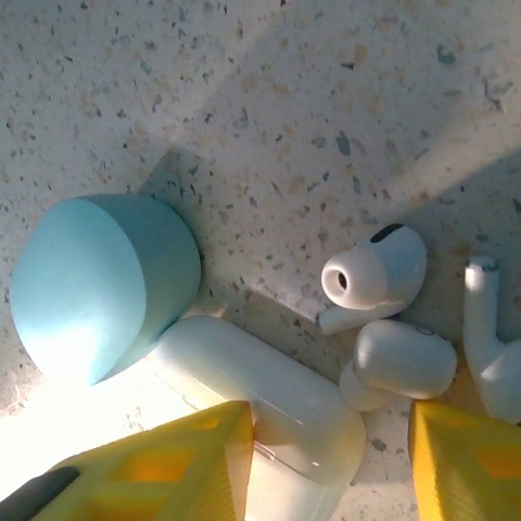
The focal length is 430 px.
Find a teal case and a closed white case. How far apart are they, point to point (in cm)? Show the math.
Teal case: at (100, 283), depth ≈ 9.9 cm
Closed white case: at (257, 395), depth ≈ 9.9 cm
Difference in the image plane ≈ 4.5 cm
Depth difference = 9.9 - 9.9 = 0.0 cm
Total distance = sqrt(difference in the image plane^2 + depth difference^2) = sqrt(4.5^2 + 0.0^2) = 4.5 cm
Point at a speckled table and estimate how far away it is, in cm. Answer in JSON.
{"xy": [301, 88], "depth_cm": 9.5}
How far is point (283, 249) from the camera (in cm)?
10.6
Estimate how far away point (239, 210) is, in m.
0.109
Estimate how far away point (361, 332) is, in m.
0.097
